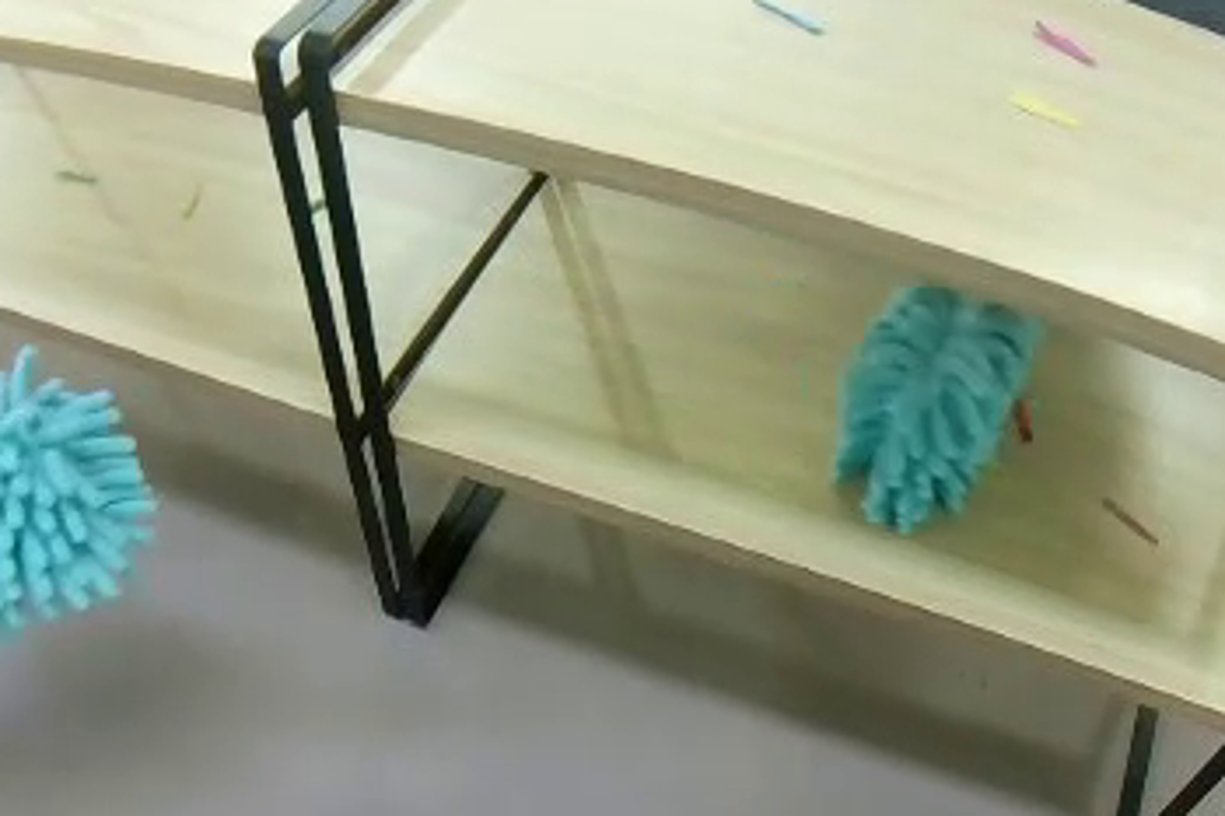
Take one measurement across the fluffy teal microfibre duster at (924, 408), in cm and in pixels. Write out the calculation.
Physical size ≈ 6.7 cm
Edge pixels: (849, 378), (998, 438)
Size in the image = √((998 - 849)² + (438 - 378)²) = 161 px
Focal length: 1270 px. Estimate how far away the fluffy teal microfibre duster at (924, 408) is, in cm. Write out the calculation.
Distance from the camera = focal length × physical size / size in the image = 1270 × 6.7 / 161 = 52.9 cm
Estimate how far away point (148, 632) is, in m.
0.679
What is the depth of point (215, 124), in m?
0.675
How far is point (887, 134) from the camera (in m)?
0.382
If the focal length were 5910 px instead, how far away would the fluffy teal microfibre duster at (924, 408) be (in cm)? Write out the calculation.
Distance from the camera = focal length × physical size / size in the image = 5910 × 6.7 / 161 = 245.9 cm
